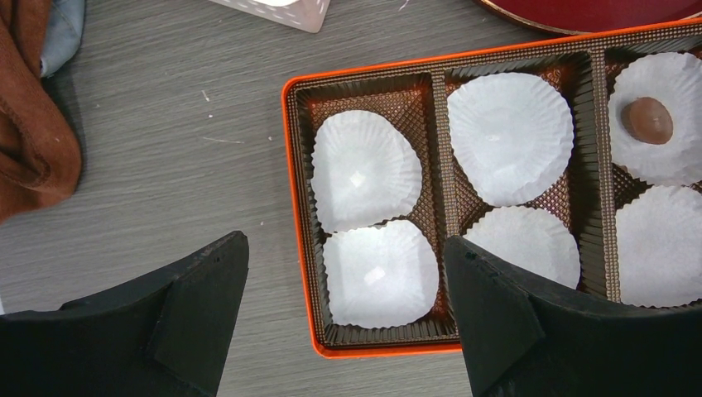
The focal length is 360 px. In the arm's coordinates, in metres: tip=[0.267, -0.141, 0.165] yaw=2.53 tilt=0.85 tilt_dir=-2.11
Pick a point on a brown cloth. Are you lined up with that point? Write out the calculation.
Brown cloth: pixel (40, 149)
Going straight down, the gripper lands at: (361, 218)
Gap right in the image ≈ -0.266 m
Gap up in the image ≈ 0.057 m
Image right, in the arm's axes = (cos(yaw), sin(yaw)) = (cos(2.53), sin(2.53)) = (-0.819, 0.574)
Image up, in the arm's axes = (-sin(yaw), cos(yaw)) = (-0.574, -0.819)
Move = gap right × image right + gap up × image up = -0.266 × (-0.819, 0.574) + 0.057 × (-0.574, -0.819) = (0.185, -0.199) m
Goal = tip + move = (0.267, -0.141) + (0.185, -0.199) = (0.452, -0.340) m
Length of the move = √(0.185² + (-0.199)²) = 0.272 m
Lined up (within 0.02 m)? 0.272 ≥ 0.02, so no
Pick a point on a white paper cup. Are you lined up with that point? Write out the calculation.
White paper cup: pixel (510, 119)
Going straight down, the gripper lands at: (361, 218)
Gap right in the image ≈ 0.116 m
Gap up in the image ≈ 0.078 m
Image right, in the arm's axes = (cos(yaw), sin(yaw)) = (cos(2.53), sin(2.53)) = (-0.819, 0.574)
Image up, in the arm's axes = (-sin(yaw), cos(yaw)) = (-0.574, -0.819)
Move = gap right × image right + gap up × image up = 0.116 × (-0.819, 0.574) + 0.078 × (-0.574, -0.819) = (-0.140, 0.003) m
Goal = tip + move = (0.267, -0.141) + (-0.140, 0.003) = (0.127, -0.138) m
Length of the move = √((-0.140)² + 0.003²) = 0.140 m
Lined up (within 0.02 m)? 0.140 ≥ 0.02, so no
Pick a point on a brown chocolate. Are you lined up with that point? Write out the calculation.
Brown chocolate: pixel (646, 120)
Going straight down, the gripper lands at: (361, 218)
Gap right in the image ≈ 0.205 m
Gap up in the image ≈ 0.073 m
Image right, in the arm's axes = (cos(yaw), sin(yaw)) = (cos(2.53), sin(2.53)) = (-0.819, 0.574)
Image up, in the arm's axes = (-sin(yaw), cos(yaw)) = (-0.574, -0.819)
Move = gap right × image right + gap up × image up = 0.205 × (-0.819, 0.574) + 0.073 × (-0.574, -0.819) = (-0.210, 0.058) m
Goal = tip + move = (0.267, -0.141) + (-0.210, 0.058) = (0.057, -0.083) m
Length of the move = √((-0.210)² + 0.058²) = 0.218 m
Lined up (within 0.02 m)? 0.218 ≥ 0.02, so no
